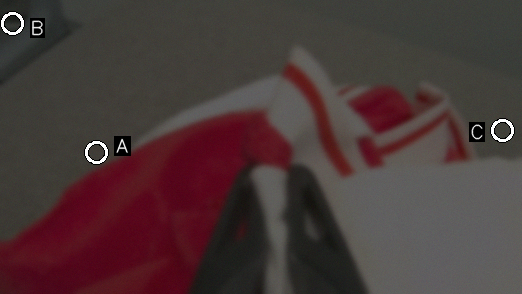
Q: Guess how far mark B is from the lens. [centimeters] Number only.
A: 85.1
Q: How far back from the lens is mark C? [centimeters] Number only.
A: 25.2
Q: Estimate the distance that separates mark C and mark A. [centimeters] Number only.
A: 20.7
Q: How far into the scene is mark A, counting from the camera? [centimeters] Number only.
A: 21.3
